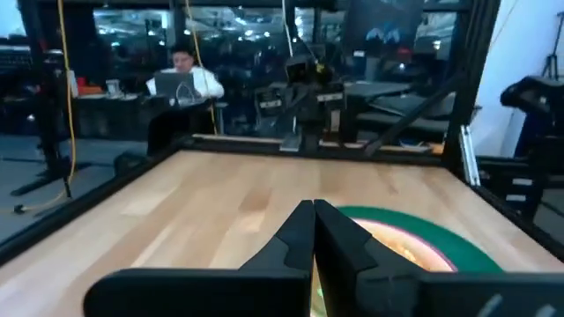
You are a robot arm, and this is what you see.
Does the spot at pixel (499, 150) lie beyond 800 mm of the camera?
Yep.
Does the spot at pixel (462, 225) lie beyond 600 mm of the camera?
Nope.
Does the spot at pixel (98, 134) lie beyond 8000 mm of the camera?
Nope.
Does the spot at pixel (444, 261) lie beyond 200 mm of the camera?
Yep.
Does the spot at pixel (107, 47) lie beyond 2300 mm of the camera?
Yep.
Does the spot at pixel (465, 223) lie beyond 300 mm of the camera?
Yep.
